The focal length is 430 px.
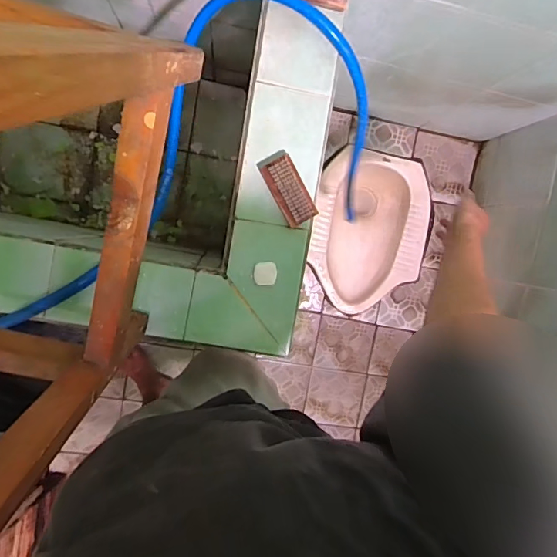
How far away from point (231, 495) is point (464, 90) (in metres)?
1.012

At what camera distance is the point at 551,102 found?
3.107 feet

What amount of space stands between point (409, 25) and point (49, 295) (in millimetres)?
737

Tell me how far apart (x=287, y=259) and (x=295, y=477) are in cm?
38.4

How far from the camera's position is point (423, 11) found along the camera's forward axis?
2.298 feet

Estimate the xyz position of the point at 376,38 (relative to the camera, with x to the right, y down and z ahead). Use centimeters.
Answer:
(18.6, -45.5, 82.0)

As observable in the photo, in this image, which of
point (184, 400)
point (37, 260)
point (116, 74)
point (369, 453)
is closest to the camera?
point (116, 74)

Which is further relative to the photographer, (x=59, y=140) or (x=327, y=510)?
(x=59, y=140)

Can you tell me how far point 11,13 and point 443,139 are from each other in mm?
1222

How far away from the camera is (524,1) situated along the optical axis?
65.8 cm

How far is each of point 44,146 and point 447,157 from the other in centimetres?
115.3

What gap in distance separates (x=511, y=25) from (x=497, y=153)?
0.539 m

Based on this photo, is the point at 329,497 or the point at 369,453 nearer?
the point at 329,497

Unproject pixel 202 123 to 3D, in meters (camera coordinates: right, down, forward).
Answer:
(-0.212, -0.434, 1.209)

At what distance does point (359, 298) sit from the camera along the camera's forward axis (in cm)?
137.1

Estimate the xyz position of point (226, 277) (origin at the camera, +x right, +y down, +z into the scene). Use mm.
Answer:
(-79, -2, 660)

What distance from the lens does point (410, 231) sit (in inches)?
51.82

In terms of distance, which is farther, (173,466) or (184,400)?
(184,400)

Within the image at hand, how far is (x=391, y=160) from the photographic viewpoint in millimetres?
1291

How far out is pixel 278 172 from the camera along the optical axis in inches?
24.69

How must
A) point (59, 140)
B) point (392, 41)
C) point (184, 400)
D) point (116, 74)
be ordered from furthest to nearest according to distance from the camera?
point (59, 140) > point (392, 41) > point (184, 400) > point (116, 74)

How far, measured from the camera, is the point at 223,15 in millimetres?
834

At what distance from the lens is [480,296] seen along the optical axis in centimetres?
114.7
